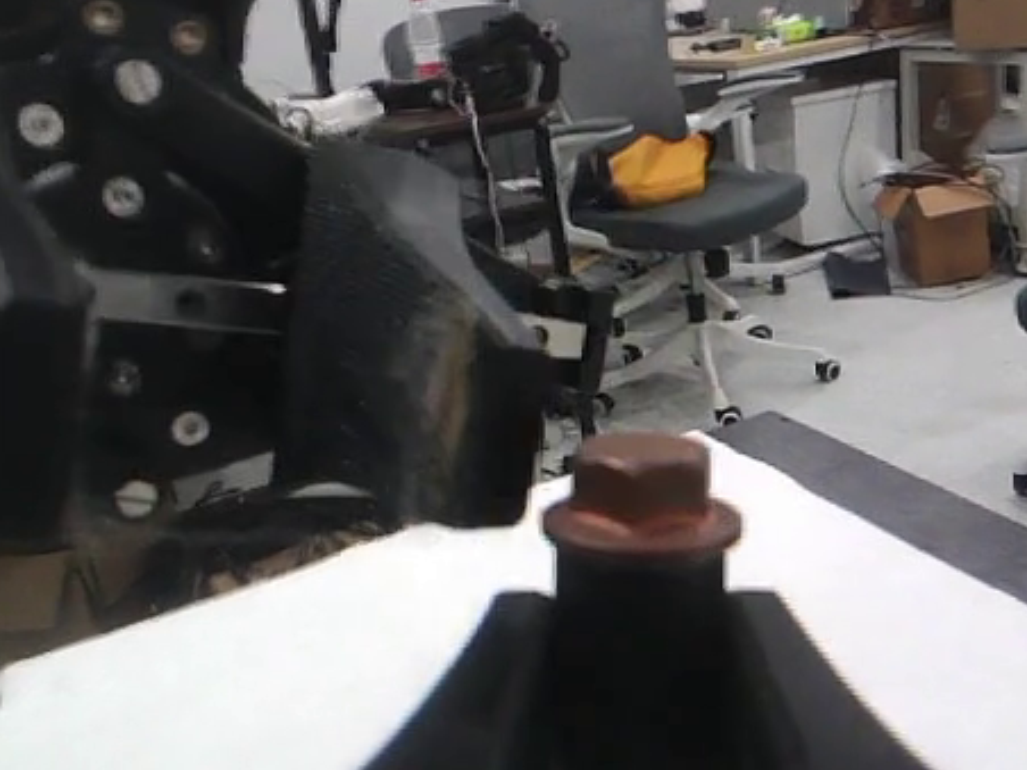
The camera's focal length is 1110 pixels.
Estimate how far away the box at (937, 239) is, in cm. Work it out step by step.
Actual size ≈ 31.1 cm
Edges: (931, 182), (942, 282)
Size in the image = √((942 - 931)² + (282 - 182)²) = 101 px
Depth = focal length · actual size / size in the image = 1110 · 31.1 / 101 = 341.8 cm
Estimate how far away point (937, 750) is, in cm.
52.3
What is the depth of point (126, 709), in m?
0.64
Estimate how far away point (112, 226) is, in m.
0.17
